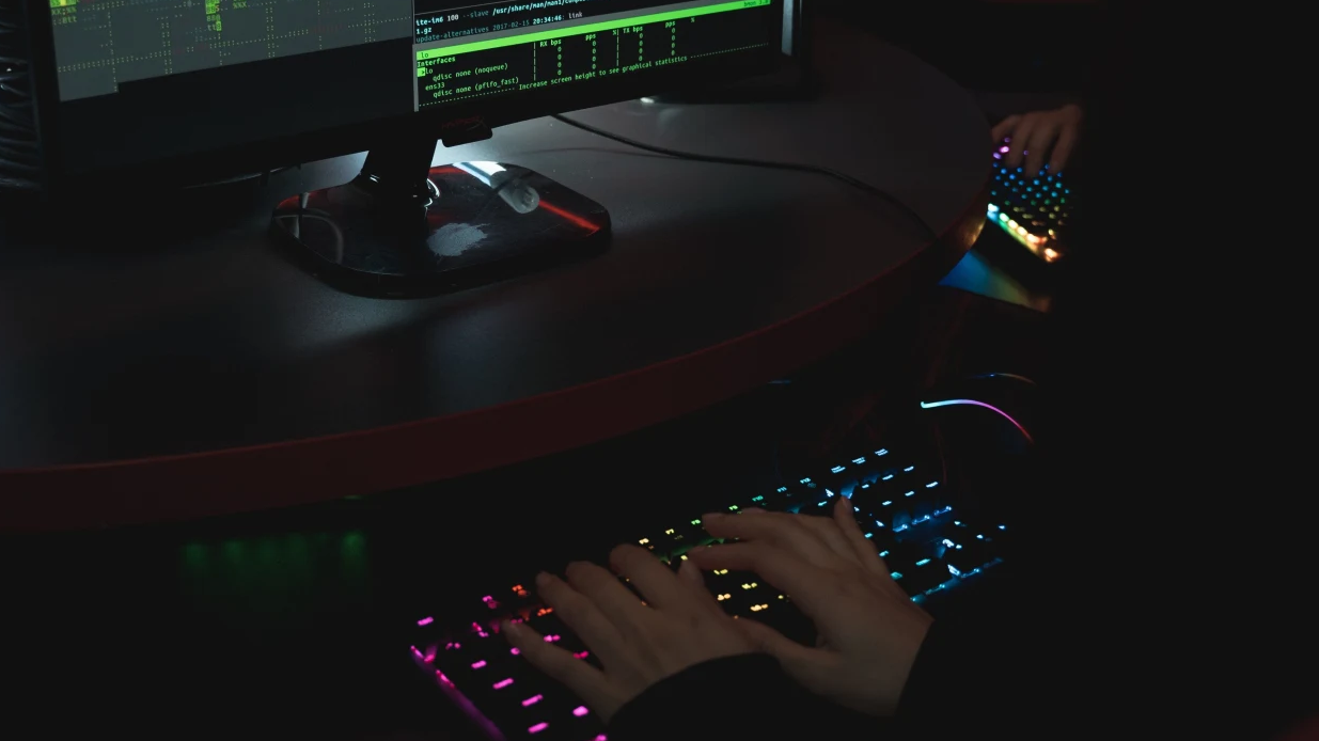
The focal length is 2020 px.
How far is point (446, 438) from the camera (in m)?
1.104
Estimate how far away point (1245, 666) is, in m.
0.824
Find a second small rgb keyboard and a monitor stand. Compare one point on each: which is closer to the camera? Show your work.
Second small rgb keyboard: pixel (570, 727), depth ≈ 110.1 cm
Monitor stand: pixel (433, 221), depth ≈ 134.5 cm
Compare the depths: 110.1 < 134.5
Answer: second small rgb keyboard
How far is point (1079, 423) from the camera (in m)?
0.868
